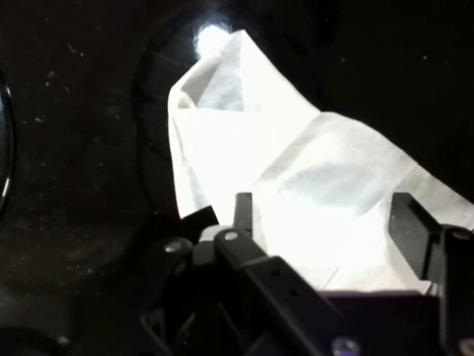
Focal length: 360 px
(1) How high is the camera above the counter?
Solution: 18.4 centimetres
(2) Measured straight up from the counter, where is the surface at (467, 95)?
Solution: 0.0 centimetres
